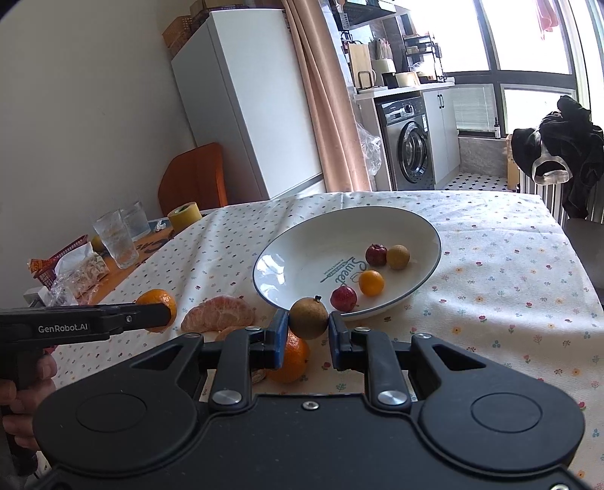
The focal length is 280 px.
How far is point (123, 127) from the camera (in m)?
1.085
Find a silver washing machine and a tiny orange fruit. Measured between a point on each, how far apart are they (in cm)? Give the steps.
Silver washing machine: at (403, 121), depth ~ 165.3 cm
Tiny orange fruit: at (372, 283), depth ~ 26.5 cm
Offset across the image ~ 103.6 cm
Depth offset = 165.3 - 26.5 = 138.8 cm
Distance = sqrt(offset across the image**2 + depth offset**2) = sqrt(103.6**2 + 138.8**2) = 173.2 cm
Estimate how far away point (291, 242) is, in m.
0.370
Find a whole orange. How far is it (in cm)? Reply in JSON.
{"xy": [154, 296], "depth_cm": 20.7}
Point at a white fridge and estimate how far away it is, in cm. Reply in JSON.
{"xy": [238, 75], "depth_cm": 92.0}
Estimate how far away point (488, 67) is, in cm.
177.3
